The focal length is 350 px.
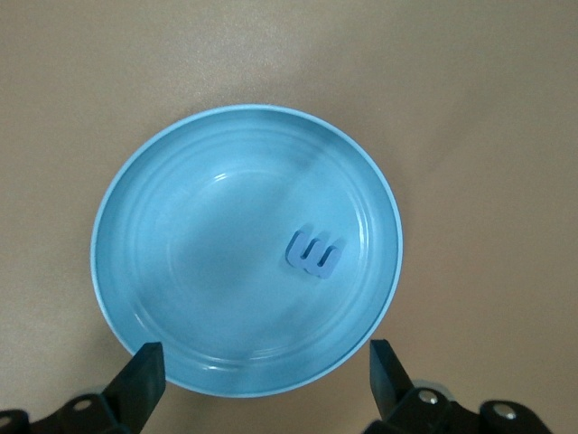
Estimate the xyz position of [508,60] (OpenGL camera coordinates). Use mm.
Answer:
(154, 112, -244)

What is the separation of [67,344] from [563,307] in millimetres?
401

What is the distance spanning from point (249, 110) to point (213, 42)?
0.052 metres

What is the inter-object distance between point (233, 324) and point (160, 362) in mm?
109

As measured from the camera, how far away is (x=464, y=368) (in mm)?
304

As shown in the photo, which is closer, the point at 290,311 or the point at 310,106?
the point at 310,106

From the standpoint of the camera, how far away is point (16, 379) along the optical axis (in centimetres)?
24.0

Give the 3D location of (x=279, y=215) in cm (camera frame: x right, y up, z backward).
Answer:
(-0.8, 0.2, -23.9)

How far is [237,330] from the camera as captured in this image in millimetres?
253

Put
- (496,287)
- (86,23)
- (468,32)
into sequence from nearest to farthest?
1. (86,23)
2. (468,32)
3. (496,287)

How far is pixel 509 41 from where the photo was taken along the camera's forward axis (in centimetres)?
24.1

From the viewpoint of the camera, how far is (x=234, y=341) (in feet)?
0.833

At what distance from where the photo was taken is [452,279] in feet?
0.917

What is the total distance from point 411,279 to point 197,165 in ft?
0.597

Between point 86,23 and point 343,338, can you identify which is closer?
point 86,23

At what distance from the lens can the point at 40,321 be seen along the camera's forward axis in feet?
0.765

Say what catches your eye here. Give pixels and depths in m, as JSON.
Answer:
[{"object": "bright blue plate", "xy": [135, 271], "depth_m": 0.228}]

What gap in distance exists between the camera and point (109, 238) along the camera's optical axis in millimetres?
211
